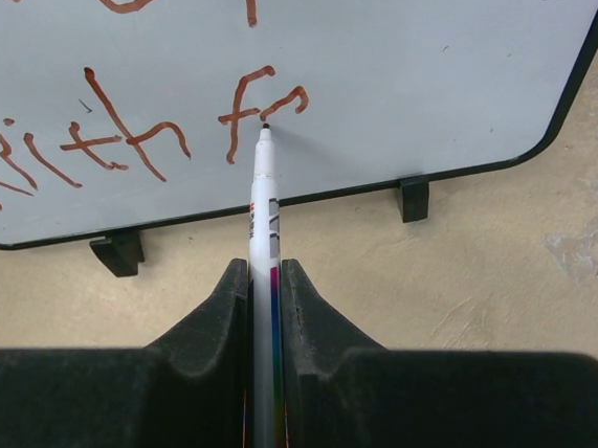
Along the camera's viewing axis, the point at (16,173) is 18.7 cm out.
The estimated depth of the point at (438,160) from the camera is 21.1 cm.
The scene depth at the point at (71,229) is 22.4 cm.
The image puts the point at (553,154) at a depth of 25.3 cm.
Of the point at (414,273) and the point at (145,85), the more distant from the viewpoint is the point at (414,273).
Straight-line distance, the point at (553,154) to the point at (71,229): 25.8 cm.
